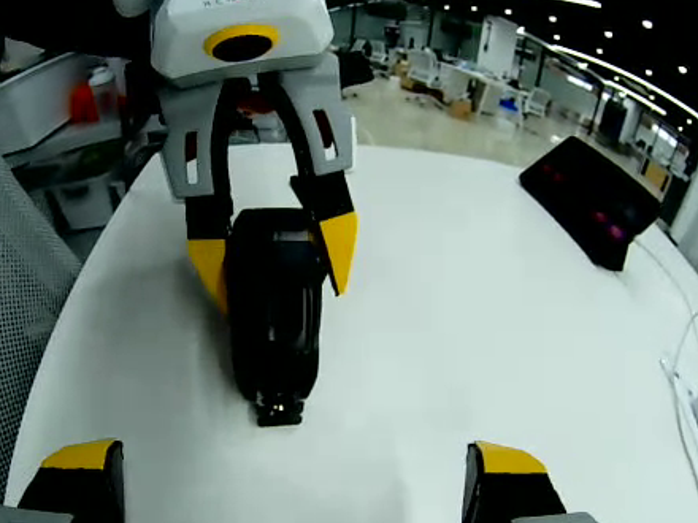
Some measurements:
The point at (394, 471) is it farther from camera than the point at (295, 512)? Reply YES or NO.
YES.

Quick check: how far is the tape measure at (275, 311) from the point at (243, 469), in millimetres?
Approx. 82 mm.

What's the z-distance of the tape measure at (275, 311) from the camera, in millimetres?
Approx. 144 mm.

